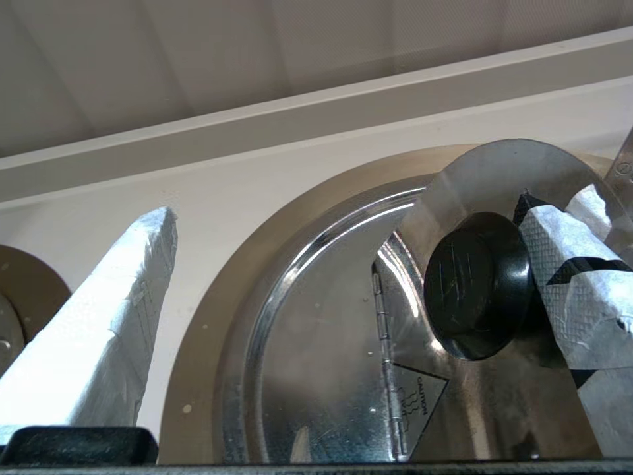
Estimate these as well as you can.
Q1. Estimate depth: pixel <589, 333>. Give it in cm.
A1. Maybe 8.8 centimeters.

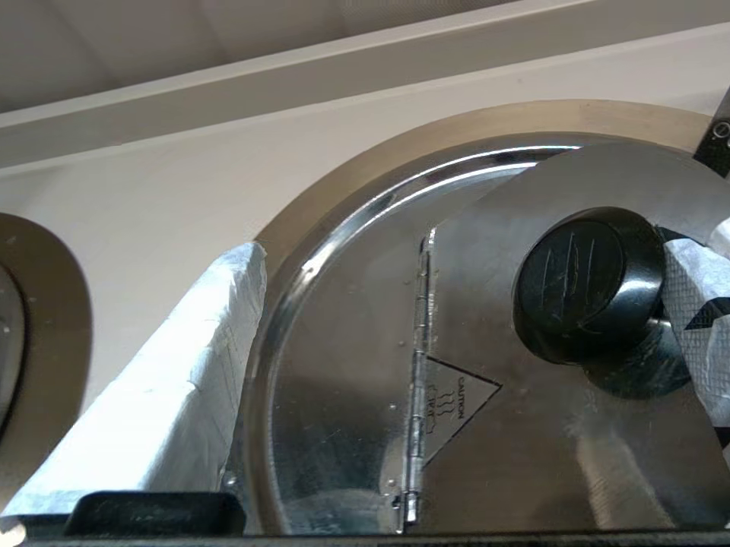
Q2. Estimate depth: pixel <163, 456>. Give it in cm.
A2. Maybe 7.2 centimeters.

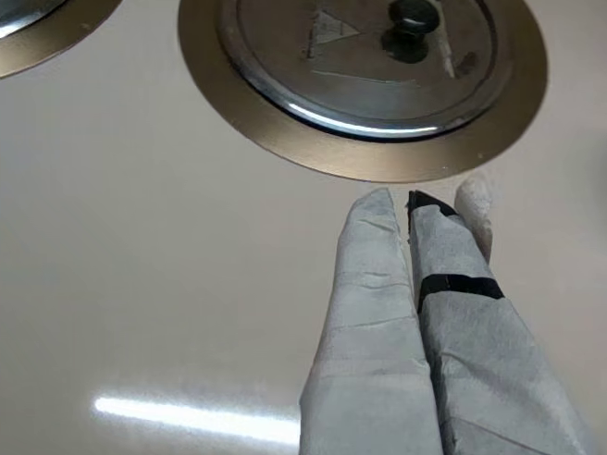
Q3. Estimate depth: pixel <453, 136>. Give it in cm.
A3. Maybe 44.1 centimeters.

